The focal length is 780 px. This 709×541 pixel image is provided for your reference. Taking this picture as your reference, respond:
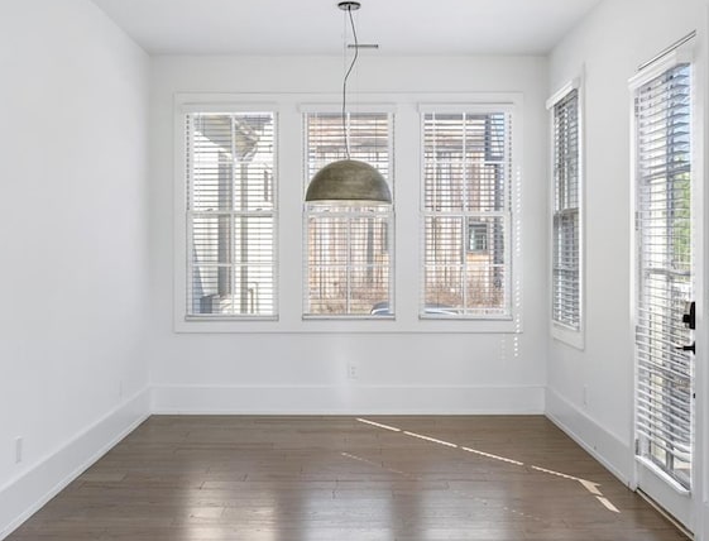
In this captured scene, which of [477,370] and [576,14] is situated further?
[477,370]

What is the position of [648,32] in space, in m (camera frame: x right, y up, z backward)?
(1.66, 1.34, -4.40)

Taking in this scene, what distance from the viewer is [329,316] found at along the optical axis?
267 inches

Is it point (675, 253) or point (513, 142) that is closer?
point (675, 253)

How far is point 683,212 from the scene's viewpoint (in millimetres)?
3979

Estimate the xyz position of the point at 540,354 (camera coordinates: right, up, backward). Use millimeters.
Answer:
(1613, -730, -6761)

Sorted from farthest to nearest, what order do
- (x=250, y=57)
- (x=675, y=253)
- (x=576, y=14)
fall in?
1. (x=250, y=57)
2. (x=576, y=14)
3. (x=675, y=253)

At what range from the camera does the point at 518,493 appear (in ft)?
14.7

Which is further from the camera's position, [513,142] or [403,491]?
[513,142]

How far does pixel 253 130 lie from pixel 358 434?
108 inches

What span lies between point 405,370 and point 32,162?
367cm

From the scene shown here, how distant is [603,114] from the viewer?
17.0 feet

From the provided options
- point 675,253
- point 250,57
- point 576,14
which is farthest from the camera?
point 250,57

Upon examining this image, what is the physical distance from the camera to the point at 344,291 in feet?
22.3

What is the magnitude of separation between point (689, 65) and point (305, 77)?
11.8 feet

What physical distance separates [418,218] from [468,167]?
2.02 ft

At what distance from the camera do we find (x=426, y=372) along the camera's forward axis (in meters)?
6.76

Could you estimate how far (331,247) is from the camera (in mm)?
6805

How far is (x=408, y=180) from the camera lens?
6752mm

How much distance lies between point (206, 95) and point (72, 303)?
8.61 feet

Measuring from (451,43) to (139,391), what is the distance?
3811 millimetres

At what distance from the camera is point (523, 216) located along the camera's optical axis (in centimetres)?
675

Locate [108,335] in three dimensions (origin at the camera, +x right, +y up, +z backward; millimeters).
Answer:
(-1756, -464, -5538)
